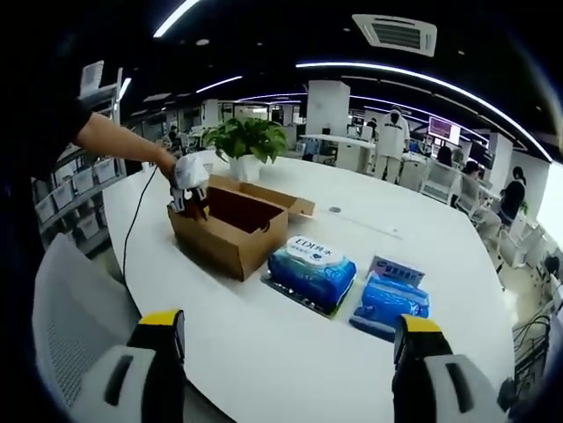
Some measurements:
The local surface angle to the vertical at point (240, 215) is 9°.
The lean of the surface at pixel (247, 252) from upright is 0°.
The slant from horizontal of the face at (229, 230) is 2°.
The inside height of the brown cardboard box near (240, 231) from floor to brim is 8.7 cm.
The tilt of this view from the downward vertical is 62°.
